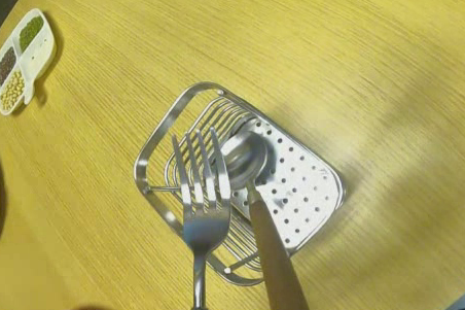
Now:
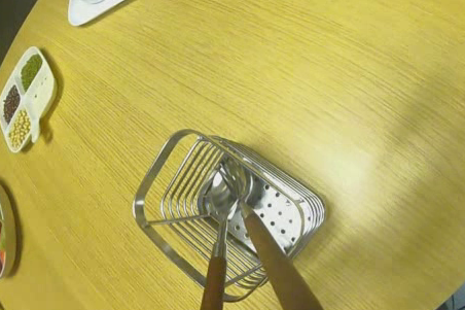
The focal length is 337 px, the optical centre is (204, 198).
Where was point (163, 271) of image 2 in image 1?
[157, 249]
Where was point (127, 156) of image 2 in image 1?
[125, 121]
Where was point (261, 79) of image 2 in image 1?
[281, 48]
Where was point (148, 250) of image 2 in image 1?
[142, 225]
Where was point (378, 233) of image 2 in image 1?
[397, 218]
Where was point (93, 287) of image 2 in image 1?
[77, 263]
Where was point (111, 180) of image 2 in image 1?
[107, 147]
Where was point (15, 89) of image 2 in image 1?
[12, 50]
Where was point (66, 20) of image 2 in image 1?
out of view
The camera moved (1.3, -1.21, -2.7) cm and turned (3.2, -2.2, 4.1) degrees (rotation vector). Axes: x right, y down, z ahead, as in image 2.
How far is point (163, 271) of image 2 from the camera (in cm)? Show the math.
In image 1: (157, 249)
Lens distortion: too large to triangulate
Estimated depth ≈ 33.5 cm
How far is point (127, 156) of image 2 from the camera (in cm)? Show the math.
In image 1: (125, 121)
Lens distortion: too large to triangulate
Estimated depth ≈ 36.7 cm
